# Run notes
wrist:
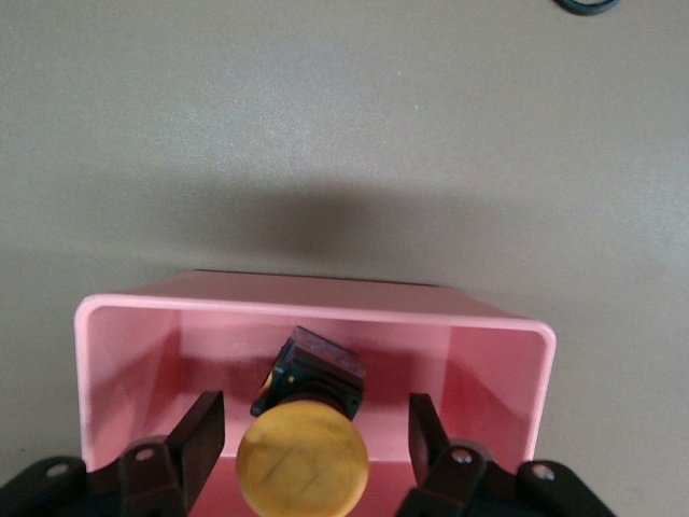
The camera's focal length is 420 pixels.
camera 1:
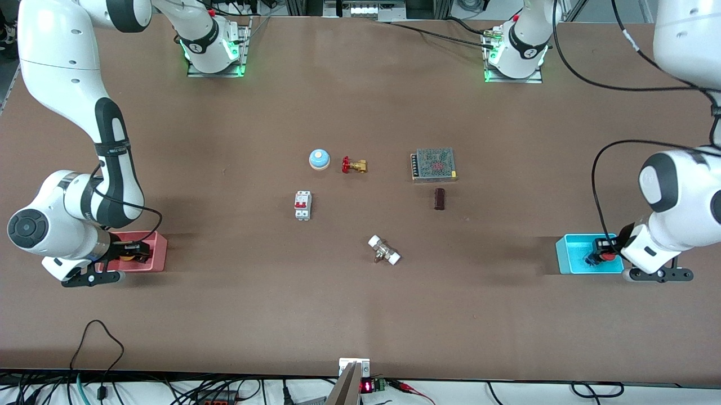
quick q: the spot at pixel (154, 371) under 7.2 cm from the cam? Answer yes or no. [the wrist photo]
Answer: no
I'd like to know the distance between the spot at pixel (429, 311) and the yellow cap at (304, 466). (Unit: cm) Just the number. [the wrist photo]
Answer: 5.8
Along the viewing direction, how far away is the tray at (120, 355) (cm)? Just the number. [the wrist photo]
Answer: 13.4
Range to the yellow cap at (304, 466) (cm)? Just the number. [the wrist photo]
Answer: 11.6
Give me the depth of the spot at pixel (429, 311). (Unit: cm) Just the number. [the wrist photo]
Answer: 12.8
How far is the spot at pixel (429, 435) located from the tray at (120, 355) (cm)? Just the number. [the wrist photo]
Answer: 10.1
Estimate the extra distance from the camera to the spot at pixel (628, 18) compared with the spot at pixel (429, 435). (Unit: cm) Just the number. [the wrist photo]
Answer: 5.8
